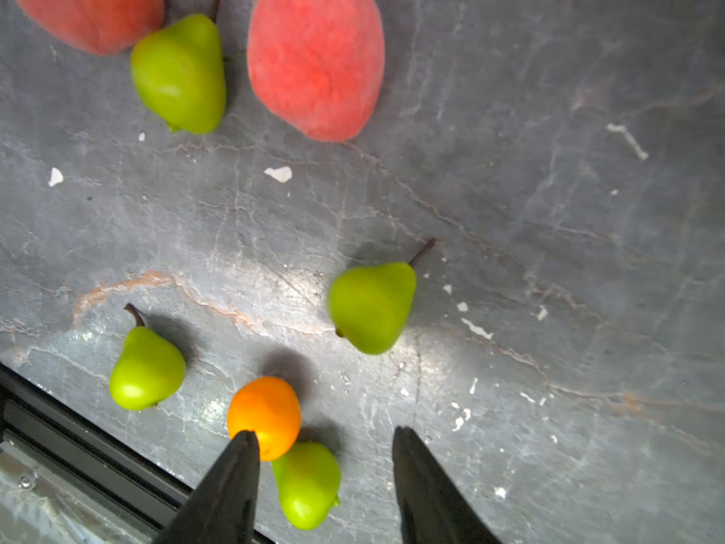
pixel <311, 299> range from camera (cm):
13.3
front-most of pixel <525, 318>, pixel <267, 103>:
pixel <267, 103>
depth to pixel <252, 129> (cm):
11.6
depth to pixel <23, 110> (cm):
12.3
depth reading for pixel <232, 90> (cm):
11.2
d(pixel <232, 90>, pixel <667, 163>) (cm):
14.8
